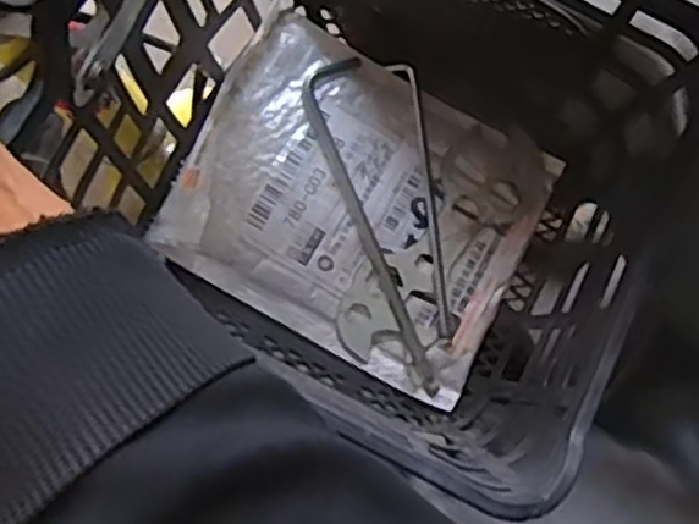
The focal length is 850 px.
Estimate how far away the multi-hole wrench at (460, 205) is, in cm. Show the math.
Opposite edges: (428, 116), (428, 365)
Real span across the line of sight ≈ 11.3 cm
Span in the image = 365 - 116 = 249 px
Distance = focal length * real span / span in the image = 850 * 11.3 / 249 = 38.6 cm
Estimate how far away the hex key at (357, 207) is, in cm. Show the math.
Opposite edges: (346, 57), (427, 395)
Real span across the line of sight ≈ 15.5 cm
Span in the image = sqrt((427 - 346)^2 + (395 - 57)^2) = 348 px
Distance = focal length * real span / span in the image = 850 * 15.5 / 348 = 37.9 cm
